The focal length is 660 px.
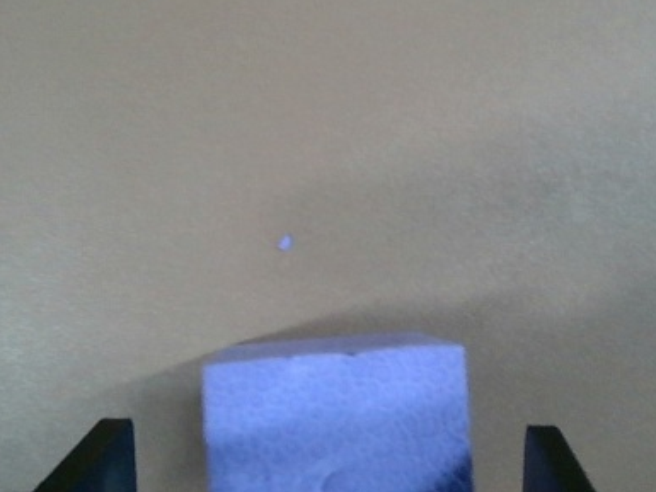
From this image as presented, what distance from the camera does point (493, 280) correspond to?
8.38 inches

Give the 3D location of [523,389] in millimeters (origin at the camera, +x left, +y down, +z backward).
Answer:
(-63, 46, -211)

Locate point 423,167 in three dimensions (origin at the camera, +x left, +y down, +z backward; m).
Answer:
(-0.031, -0.026, -0.214)

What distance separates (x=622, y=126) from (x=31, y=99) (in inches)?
7.64

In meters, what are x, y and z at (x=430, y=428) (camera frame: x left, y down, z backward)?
(-0.023, 0.041, -0.149)

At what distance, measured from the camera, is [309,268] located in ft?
0.688

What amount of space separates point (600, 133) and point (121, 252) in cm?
16.2

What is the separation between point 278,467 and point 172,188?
0.099 meters

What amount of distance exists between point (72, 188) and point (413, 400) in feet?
0.411

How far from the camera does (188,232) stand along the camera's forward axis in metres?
0.208

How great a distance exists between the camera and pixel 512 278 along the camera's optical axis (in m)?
0.213

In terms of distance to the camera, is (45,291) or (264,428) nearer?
(264,428)

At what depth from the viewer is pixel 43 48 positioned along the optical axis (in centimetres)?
21.0

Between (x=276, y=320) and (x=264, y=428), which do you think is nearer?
(x=264, y=428)

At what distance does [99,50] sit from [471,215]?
0.130 m

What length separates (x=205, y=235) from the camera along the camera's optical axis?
208mm

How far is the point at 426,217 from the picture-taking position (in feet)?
0.699

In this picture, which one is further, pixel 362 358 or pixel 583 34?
pixel 583 34

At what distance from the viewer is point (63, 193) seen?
0.207m

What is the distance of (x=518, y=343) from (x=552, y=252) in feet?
0.105

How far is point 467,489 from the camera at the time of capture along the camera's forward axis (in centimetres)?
14.8
